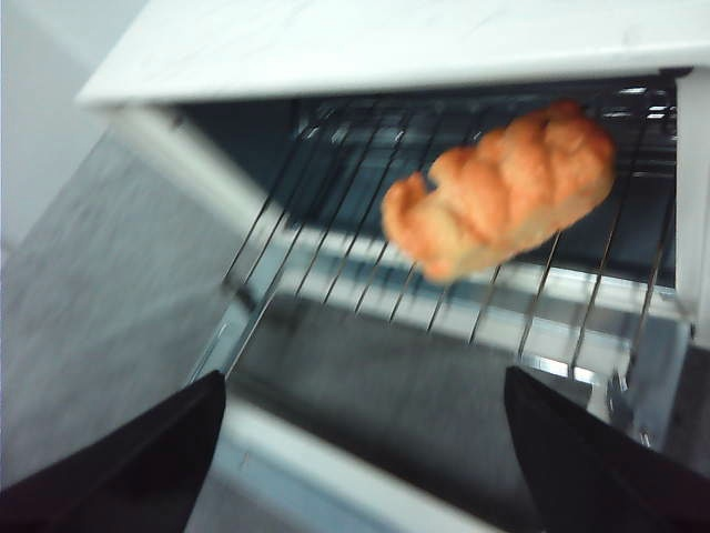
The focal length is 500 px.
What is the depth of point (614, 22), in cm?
12.1
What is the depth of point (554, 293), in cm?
26.6
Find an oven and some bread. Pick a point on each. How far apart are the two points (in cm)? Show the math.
Oven: pixel (363, 366), depth ~ 34.4 cm
Bread: pixel (536, 172), depth ~ 20.9 cm
Gap in the image plane ~ 13.1 cm
Depth gap = 34.4 - 20.9 = 13.5 cm
Straight-line distance = sqrt(gap in the image plane**2 + depth gap**2) = sqrt(13.1**2 + 13.5**2) = 18.8 cm
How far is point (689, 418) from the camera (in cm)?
24.6
